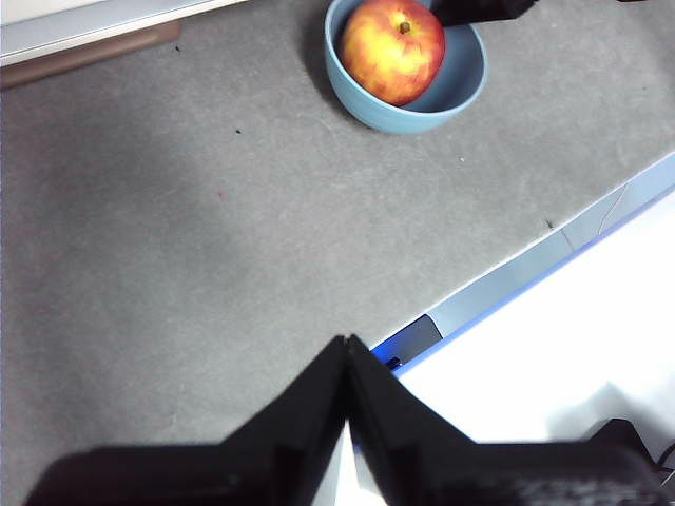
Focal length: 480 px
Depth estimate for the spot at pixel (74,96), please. 319 mm
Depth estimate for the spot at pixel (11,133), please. 303 mm
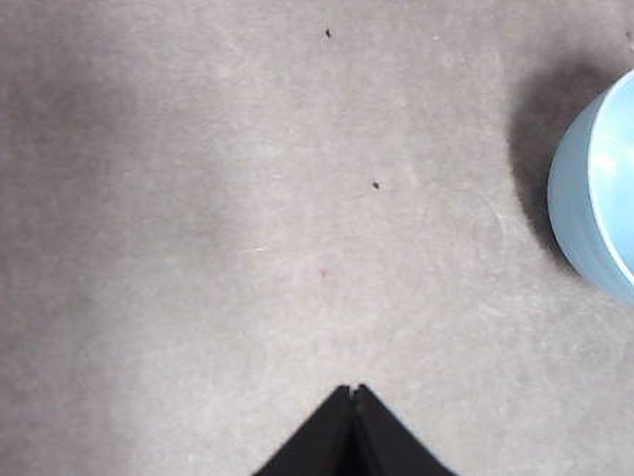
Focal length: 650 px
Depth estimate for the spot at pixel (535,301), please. 326 mm
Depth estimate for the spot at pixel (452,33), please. 335 mm
